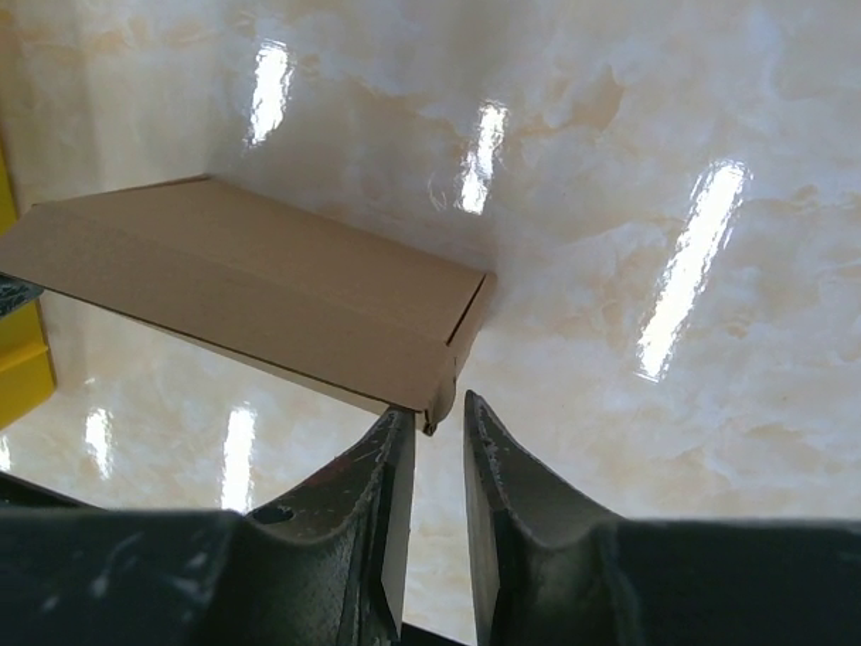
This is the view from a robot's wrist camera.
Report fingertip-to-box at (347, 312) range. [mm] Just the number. 36
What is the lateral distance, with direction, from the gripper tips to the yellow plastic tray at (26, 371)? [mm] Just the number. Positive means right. -206
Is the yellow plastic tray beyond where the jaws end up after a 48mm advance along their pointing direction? Yes
